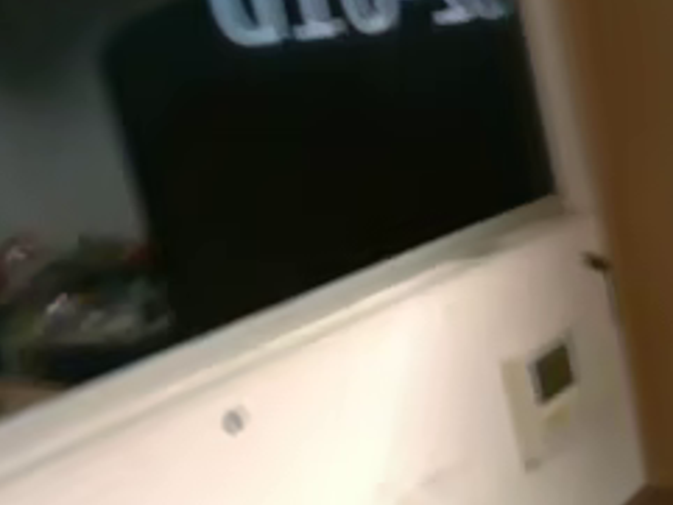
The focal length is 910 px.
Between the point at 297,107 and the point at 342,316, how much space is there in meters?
0.20

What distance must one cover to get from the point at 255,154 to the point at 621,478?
0.61 metres

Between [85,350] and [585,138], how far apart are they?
2.095 ft

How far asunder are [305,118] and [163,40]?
148 mm

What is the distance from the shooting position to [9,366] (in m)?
0.65

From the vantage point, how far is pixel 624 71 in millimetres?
1006

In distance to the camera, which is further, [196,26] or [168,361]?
[196,26]

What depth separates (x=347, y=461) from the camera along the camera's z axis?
775 millimetres

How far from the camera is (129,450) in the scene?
2.119ft

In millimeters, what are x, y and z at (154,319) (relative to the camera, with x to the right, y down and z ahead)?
(-135, 53, 723)

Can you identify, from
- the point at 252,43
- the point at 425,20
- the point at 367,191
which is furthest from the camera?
the point at 425,20

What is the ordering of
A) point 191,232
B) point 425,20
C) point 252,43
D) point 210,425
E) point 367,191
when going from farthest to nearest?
1. point 425,20
2. point 367,191
3. point 252,43
4. point 191,232
5. point 210,425

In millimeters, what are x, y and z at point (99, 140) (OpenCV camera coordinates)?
(-170, -80, 709)

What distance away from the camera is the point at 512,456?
0.92 meters

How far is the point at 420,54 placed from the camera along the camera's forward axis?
95.5 cm

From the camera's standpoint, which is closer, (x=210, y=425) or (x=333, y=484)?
(x=210, y=425)

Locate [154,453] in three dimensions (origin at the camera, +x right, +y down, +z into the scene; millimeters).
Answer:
(-125, 143, 658)

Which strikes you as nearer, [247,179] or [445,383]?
[247,179]

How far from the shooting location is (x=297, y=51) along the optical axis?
0.84 meters

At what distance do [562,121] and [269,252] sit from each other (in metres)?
0.45

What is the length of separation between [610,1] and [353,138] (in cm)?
35.7

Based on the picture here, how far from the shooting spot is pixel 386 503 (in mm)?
801

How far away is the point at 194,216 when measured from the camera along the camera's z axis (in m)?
0.76
